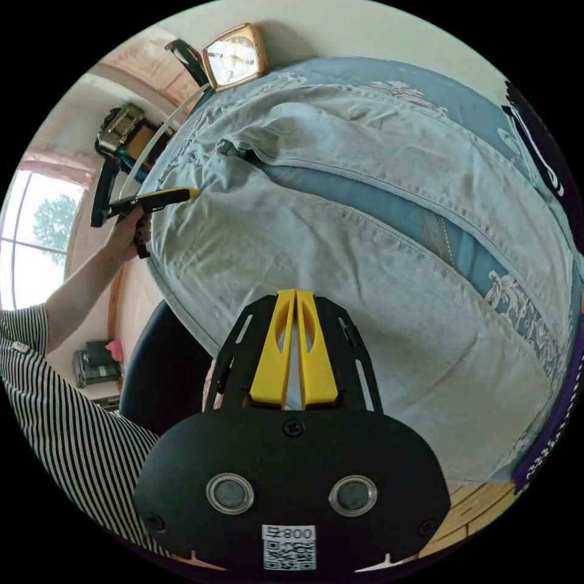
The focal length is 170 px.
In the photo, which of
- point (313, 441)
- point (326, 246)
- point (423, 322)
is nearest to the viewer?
point (313, 441)

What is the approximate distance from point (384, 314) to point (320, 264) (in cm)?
6.8

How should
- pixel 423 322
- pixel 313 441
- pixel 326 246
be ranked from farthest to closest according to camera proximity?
pixel 326 246 > pixel 423 322 > pixel 313 441

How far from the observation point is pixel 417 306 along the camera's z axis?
117 mm

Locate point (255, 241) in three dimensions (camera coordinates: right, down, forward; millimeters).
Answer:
(-42, -60, 174)

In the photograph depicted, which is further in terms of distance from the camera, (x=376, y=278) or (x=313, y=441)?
(x=376, y=278)

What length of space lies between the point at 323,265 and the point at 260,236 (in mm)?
77

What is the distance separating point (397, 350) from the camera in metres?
0.118

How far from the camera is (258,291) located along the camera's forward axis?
16.6 cm

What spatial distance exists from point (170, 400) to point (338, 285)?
369mm

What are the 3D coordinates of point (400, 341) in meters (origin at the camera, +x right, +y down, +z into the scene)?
(0.082, 0.034, 0.118)

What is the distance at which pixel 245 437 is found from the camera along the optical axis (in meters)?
0.042

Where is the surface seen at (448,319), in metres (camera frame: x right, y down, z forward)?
(0.121, 0.017, 0.104)

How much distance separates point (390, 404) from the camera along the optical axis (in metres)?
0.113

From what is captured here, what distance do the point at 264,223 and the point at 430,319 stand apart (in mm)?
182

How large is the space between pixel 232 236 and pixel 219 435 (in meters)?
0.189

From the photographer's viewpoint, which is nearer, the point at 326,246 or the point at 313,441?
the point at 313,441

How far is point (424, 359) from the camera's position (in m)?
0.108

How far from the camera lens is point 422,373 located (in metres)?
0.106

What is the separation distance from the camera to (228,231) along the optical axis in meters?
0.185

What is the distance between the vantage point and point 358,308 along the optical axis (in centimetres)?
13.4

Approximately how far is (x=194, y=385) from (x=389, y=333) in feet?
1.266
